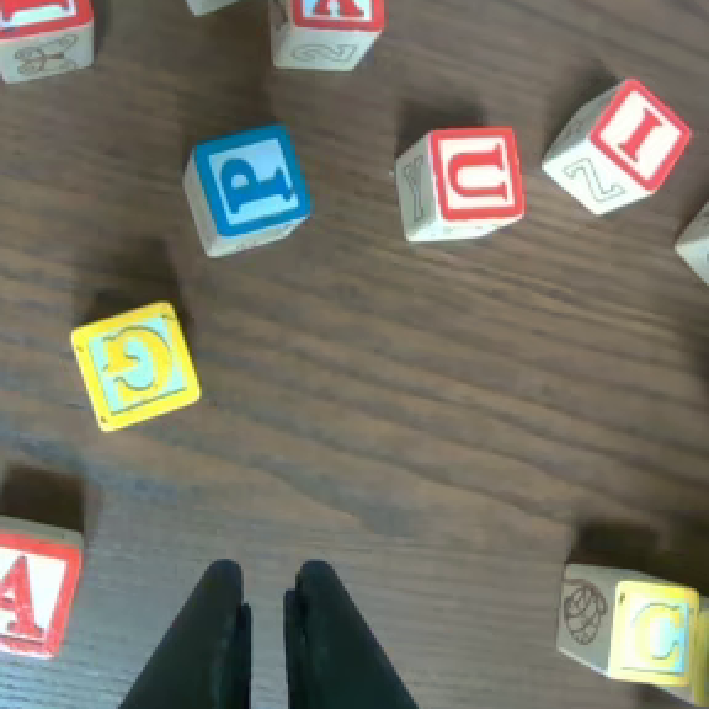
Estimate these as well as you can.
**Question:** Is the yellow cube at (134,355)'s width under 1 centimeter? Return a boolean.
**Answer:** False

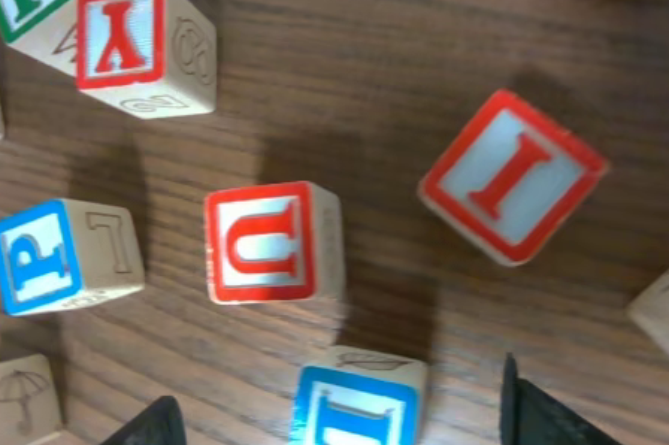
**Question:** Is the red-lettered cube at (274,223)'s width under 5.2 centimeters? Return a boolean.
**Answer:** True

